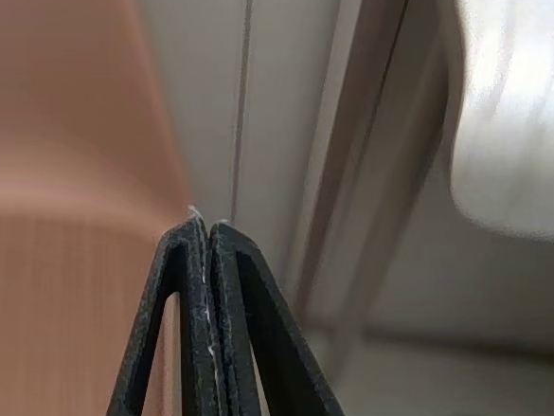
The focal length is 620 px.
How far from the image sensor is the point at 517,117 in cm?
28.1

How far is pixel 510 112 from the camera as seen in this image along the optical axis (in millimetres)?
280

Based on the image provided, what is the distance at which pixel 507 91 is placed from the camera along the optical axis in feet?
0.917

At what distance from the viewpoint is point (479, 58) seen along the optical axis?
28.0 centimetres

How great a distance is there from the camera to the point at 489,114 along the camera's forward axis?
27.9 cm
